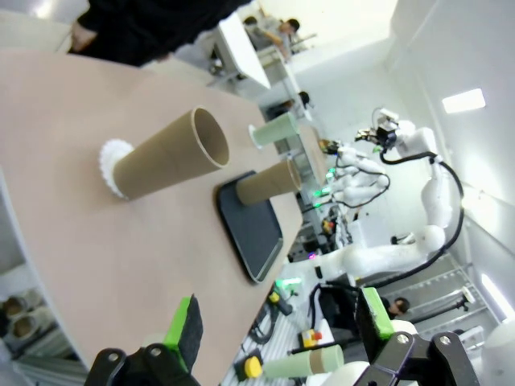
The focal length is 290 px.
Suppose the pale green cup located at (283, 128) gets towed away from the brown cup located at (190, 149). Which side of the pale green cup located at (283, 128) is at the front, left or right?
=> right
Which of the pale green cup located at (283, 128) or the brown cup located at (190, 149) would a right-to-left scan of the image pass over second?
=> the brown cup
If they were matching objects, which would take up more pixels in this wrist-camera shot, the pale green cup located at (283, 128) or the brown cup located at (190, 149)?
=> the brown cup
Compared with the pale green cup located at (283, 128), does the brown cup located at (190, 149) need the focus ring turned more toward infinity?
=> no
